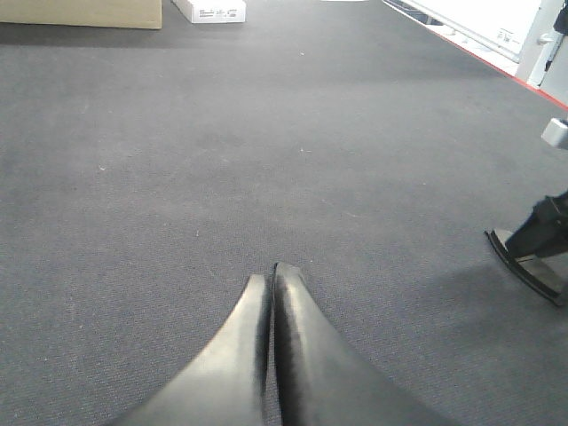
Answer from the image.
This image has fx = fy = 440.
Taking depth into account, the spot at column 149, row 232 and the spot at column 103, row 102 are 32.3 centimeters apart.
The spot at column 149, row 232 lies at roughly 47.4 centimeters from the camera.
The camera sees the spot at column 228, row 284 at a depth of 42.8 centimeters.
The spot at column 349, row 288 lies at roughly 44.1 centimeters from the camera.
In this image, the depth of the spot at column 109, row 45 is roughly 89.3 centimeters.
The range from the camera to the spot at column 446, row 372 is 37.9 centimeters.
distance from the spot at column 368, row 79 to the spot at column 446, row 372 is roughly 66.1 centimeters
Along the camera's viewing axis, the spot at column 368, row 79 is 91.1 centimeters out.
